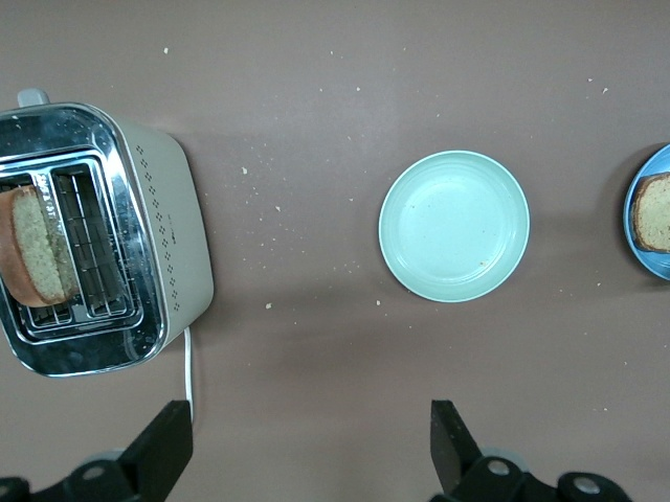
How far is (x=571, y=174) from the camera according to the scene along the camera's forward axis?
1.782 ft

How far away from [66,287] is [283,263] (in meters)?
0.255

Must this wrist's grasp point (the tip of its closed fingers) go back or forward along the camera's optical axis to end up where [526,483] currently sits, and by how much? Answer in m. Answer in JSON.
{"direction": "back", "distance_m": 0.065}

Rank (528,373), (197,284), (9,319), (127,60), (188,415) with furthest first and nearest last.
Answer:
(528,373), (127,60), (197,284), (9,319), (188,415)

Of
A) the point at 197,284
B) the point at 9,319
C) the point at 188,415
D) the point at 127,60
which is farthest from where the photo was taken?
the point at 127,60

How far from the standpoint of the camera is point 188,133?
1.724 ft

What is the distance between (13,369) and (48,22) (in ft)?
1.534

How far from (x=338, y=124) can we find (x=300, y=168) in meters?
0.075

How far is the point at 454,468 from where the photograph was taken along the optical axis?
0.117 m

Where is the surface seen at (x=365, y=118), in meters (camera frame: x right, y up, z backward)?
(0.036, 0.178, -0.528)

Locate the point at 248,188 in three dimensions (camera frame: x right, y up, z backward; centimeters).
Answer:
(-11.9, 8.9, -53.8)

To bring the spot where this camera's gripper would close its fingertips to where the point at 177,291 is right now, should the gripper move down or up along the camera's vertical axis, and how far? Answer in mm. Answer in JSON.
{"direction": "up", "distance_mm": 25}

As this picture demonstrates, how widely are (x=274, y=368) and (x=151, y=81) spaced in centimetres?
41.7

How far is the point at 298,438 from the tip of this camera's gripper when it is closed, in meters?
0.480

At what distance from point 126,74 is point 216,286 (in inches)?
11.61

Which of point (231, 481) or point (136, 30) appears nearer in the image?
point (136, 30)

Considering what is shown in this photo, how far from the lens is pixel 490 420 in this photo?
595 mm

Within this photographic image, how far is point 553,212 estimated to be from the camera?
0.551 meters

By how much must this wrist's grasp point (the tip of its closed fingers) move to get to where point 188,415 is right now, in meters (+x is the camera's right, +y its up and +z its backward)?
(-0.046, 0.002, 0.013)

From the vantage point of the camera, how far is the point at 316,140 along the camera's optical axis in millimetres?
531

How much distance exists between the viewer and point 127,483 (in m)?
0.100

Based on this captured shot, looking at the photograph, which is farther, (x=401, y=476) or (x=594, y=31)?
(x=401, y=476)

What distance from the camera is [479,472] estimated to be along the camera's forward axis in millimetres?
103

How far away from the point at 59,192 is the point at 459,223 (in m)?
0.453

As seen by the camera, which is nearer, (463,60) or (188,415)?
(188,415)

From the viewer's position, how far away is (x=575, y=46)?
519mm

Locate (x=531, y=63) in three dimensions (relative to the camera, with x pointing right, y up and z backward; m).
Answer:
(0.250, 0.250, -0.521)
